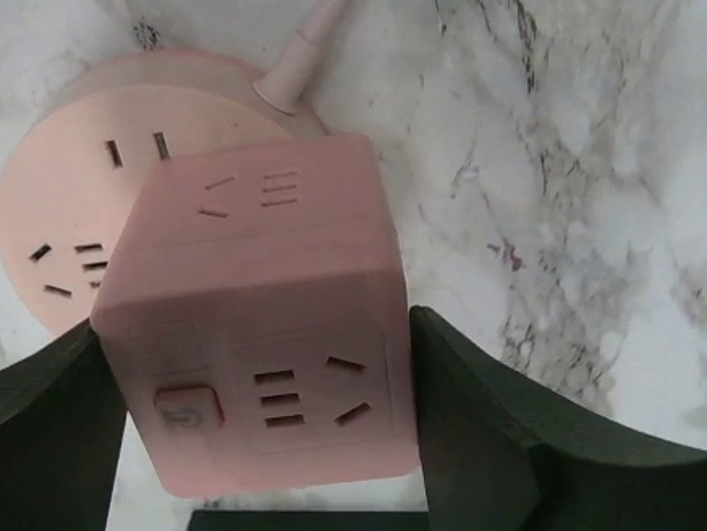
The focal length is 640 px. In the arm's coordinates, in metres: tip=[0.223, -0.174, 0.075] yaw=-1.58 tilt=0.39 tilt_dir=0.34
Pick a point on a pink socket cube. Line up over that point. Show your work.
Pink socket cube: pixel (253, 318)
Going straight down, the gripper lands at: (271, 321)
Gap right in the picture ≈ 0.002 m
Gap up in the picture ≈ 0.020 m
Picture right, in the arm's axes = (cos(yaw), sin(yaw)) = (cos(-1.58), sin(-1.58)) = (-0.009, -1.000)
Picture up, in the arm's axes = (-sin(yaw), cos(yaw)) = (1.000, -0.009)
Move = gap right × picture right + gap up × picture up = 0.002 × (-0.009, -1.000) + 0.020 × (1.000, -0.009) = (0.020, -0.002) m
Goal = tip + move = (0.223, -0.174) + (0.020, -0.002) = (0.243, -0.176) m
Length of the move = √(0.020² + (-0.002)²) = 0.02010 m
Lined up to begin with (within 0.02 m)? 0.02010 ≥ 0.02, so no
